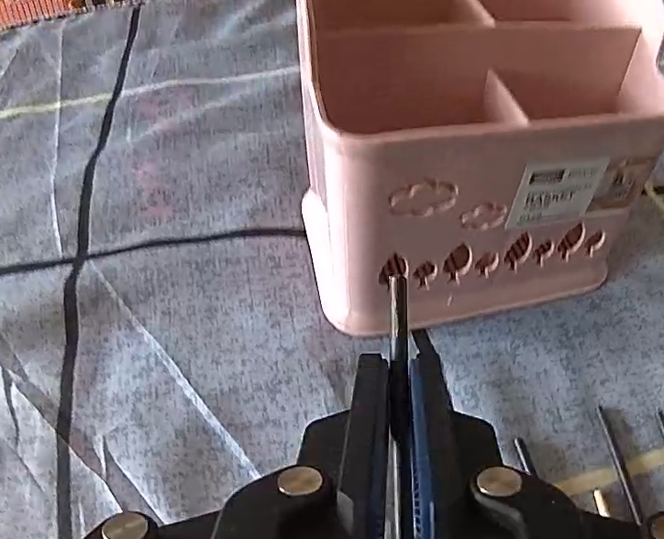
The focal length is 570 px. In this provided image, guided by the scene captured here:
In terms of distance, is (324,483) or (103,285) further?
(103,285)

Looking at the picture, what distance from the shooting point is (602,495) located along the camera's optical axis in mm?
197

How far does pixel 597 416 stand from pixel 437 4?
0.197 metres

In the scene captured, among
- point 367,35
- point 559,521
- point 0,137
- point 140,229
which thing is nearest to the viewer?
point 559,521

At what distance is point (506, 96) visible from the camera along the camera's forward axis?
200mm

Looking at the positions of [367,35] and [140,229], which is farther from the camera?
[140,229]

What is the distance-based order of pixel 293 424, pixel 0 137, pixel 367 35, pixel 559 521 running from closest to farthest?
pixel 559 521 < pixel 367 35 < pixel 293 424 < pixel 0 137

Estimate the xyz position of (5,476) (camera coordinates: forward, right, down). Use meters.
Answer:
(0.206, -0.145, 0.092)

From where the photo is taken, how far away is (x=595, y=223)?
23.2 centimetres

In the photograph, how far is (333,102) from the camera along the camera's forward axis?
8.19 inches

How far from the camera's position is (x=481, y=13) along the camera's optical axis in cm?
20.5

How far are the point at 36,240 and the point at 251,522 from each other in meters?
0.270

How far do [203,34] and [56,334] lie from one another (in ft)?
0.926

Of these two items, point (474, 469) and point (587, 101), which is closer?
point (474, 469)

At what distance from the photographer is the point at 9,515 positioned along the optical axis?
195 mm

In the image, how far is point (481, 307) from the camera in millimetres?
258

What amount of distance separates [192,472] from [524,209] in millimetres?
169

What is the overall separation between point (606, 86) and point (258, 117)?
213mm

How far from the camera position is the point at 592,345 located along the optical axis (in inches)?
9.56

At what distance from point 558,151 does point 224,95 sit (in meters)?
0.249

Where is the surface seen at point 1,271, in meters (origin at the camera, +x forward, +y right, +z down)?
(0.274, -0.184, 0.005)

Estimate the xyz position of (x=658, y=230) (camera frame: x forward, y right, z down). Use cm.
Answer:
(28.6, 18.7, -2.0)

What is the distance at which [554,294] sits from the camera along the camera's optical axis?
0.860ft
